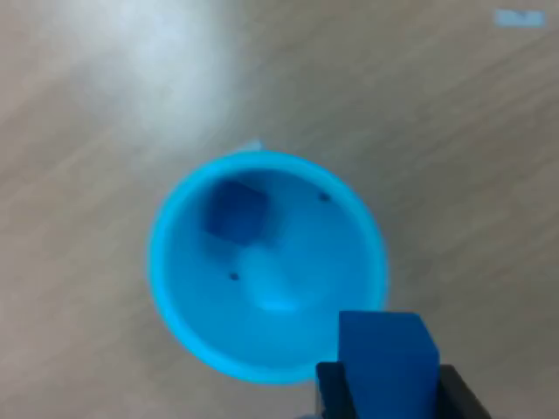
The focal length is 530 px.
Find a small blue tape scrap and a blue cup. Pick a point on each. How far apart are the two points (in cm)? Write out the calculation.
Small blue tape scrap: at (507, 17), depth ≈ 26.8 cm
Blue cup: at (265, 246), depth ≈ 29.3 cm
Difference across the image ≈ 16.7 cm
Depth difference = 29.3 - 26.8 = 2.5 cm
Straight-line distance = √(difference across the image² + depth difference²) = √(16.7² + 2.5²) = 16.9 cm
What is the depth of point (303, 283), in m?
0.29
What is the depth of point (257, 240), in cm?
29.3
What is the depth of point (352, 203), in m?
0.21
